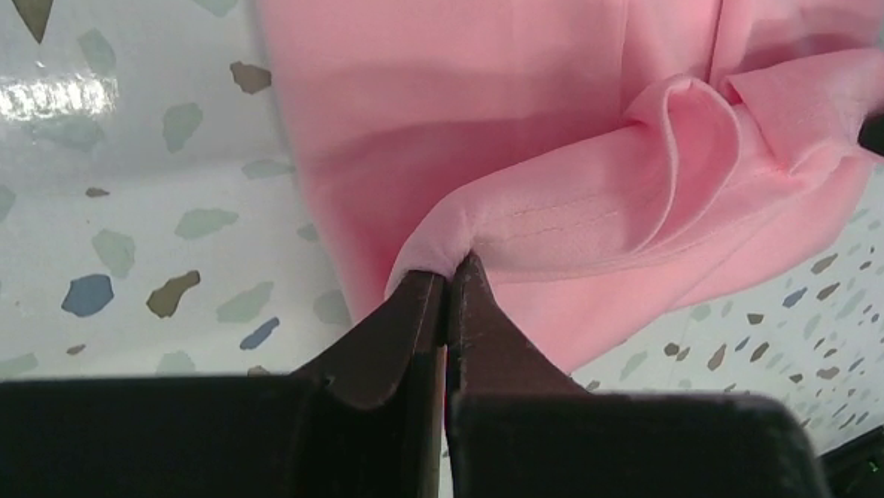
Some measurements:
Fingertips to the pink cloth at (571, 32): how far? 3.5 inches
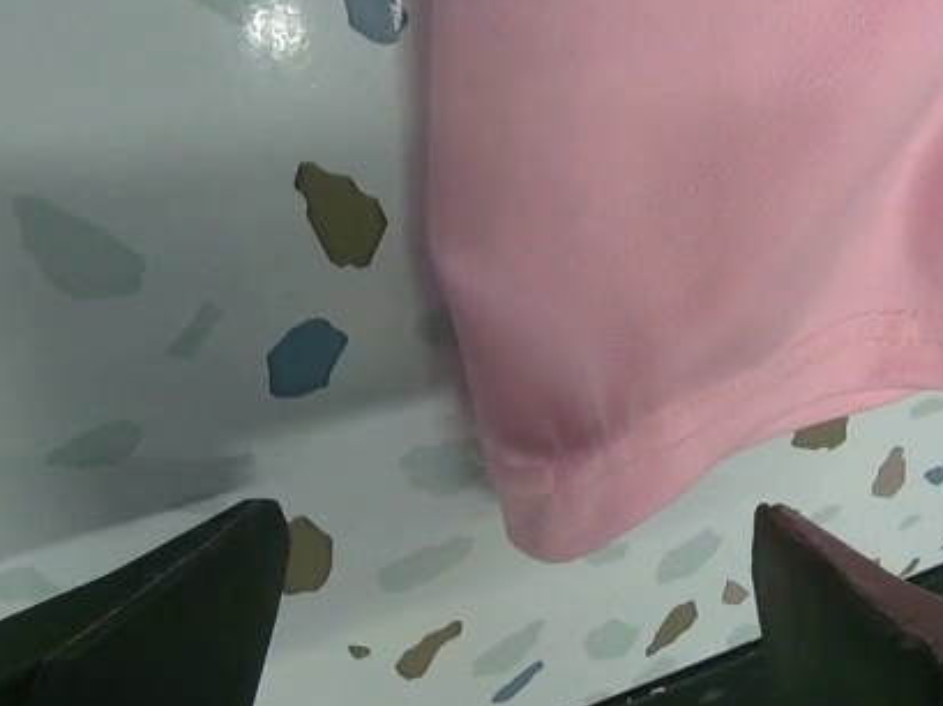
Fingertips to the pink cloth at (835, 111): how far? 3.8 inches
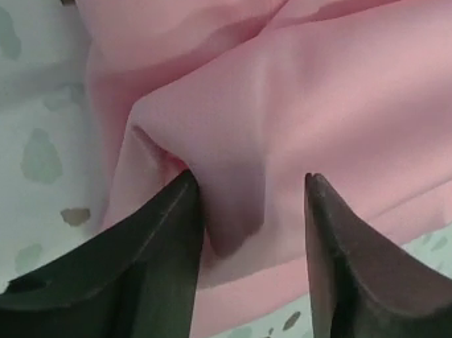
Fingertips to the pink cloth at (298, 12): how far? 3.2 inches
